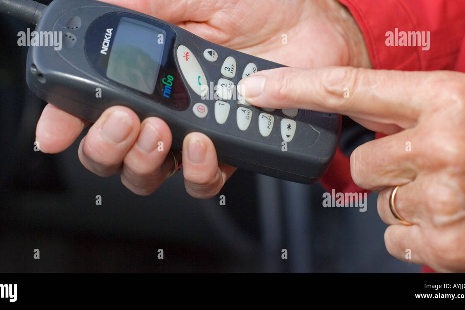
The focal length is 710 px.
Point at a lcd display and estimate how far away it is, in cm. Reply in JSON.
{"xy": [136, 54], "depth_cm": 34.1}
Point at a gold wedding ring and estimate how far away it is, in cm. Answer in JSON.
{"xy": [395, 208], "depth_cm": 33.5}
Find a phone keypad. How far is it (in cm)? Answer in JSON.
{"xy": [231, 94], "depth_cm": 35.5}
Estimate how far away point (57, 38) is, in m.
0.329
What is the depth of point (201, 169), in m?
0.352
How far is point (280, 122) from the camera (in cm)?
35.4
